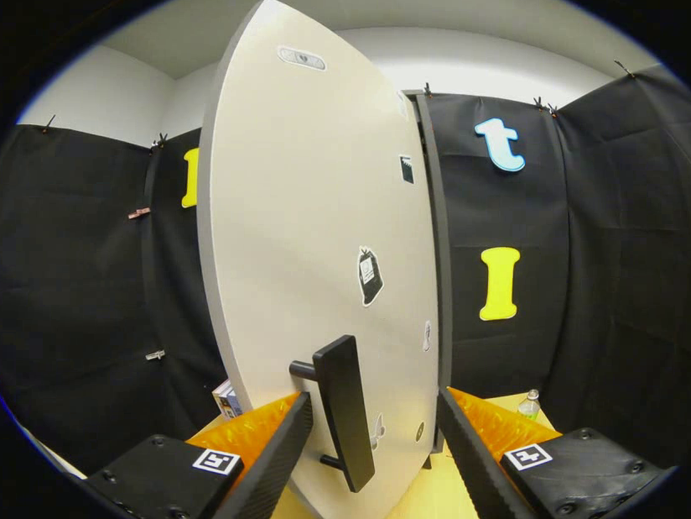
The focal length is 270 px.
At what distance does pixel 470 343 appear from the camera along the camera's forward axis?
829 millimetres

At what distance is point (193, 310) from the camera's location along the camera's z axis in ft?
3.207

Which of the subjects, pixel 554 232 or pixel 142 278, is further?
pixel 142 278

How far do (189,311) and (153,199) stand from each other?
0.587 metres

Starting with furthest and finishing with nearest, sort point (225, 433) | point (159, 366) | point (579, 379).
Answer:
point (159, 366) > point (579, 379) > point (225, 433)

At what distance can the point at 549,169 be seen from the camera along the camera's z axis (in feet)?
2.346

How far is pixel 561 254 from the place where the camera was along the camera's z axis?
72.6cm

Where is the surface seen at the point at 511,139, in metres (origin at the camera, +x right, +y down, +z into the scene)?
(0.558, -0.500, 0.748)

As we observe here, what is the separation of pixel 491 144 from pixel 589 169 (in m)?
0.370

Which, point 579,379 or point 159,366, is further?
point 159,366

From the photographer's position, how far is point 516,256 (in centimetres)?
77.7

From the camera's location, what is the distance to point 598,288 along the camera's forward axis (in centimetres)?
60.1

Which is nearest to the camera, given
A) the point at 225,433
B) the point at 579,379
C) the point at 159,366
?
the point at 225,433

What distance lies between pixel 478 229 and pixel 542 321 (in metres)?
0.439

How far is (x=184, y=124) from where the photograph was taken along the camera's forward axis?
3.154ft

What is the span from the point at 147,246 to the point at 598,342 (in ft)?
5.786

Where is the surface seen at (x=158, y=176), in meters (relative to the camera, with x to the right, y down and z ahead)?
(-0.846, -0.442, 0.969)

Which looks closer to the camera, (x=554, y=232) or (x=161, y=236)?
(x=554, y=232)

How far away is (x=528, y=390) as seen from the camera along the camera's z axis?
766 mm

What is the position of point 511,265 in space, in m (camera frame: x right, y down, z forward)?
(0.539, 0.014, 0.784)

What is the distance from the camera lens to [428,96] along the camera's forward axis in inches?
31.76

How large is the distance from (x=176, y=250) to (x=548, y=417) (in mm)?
1696

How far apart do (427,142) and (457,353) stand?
2.588 ft
